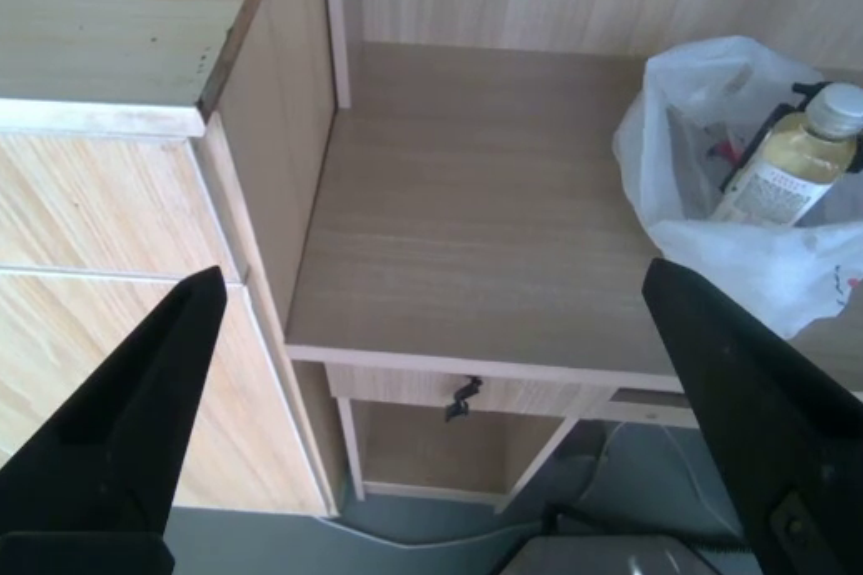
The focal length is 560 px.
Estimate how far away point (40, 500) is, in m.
0.07
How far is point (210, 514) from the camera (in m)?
1.11
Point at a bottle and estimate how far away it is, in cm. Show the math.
Pixel: (802, 159)
Opposite edges: (766, 136), (830, 187)
Apparent size = sqrt((830 - 766)^2 + (187 - 136)^2) = 82 px
True size: about 6.4 cm
Depth = focal length * true size / apparent size = 560 * 6.4 / 82 = 43.7 cm
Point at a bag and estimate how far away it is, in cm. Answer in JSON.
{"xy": [790, 270], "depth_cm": 42.9}
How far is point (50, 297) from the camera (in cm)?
43.4
